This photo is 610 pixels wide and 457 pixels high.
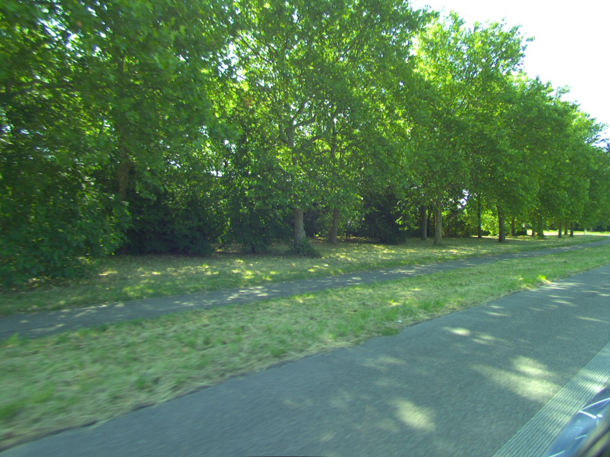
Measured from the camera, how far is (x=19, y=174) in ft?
34.8

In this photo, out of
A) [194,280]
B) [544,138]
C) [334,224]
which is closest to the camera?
[194,280]

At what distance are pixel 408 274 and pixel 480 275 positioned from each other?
2.35 metres

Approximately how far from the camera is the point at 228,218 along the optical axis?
18.3 meters

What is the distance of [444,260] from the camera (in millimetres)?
19345

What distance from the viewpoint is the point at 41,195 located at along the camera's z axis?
9.81 meters

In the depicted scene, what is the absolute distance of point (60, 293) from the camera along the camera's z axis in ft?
29.7

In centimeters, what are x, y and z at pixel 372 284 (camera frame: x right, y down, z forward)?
(189, 150, 1073)

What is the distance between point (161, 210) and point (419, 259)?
12475mm

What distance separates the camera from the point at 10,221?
1002 cm

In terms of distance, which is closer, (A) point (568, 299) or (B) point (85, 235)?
(A) point (568, 299)

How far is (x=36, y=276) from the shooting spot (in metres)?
9.39

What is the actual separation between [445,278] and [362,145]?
681 centimetres

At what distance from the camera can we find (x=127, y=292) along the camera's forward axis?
9.02m

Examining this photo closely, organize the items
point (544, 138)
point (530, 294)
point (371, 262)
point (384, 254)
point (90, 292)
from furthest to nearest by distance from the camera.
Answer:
point (544, 138)
point (384, 254)
point (371, 262)
point (90, 292)
point (530, 294)

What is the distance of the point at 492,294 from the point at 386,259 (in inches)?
386

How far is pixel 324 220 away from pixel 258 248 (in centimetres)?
1178

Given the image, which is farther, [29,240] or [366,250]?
[366,250]

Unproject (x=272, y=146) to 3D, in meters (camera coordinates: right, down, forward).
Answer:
(-1.43, -3.45, 16.35)

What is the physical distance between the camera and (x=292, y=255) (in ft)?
61.2

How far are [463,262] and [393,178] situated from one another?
18.1ft

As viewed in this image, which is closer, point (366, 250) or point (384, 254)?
point (384, 254)

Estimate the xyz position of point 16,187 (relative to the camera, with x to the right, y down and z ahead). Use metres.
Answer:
(-7.62, -1.03, 9.65)
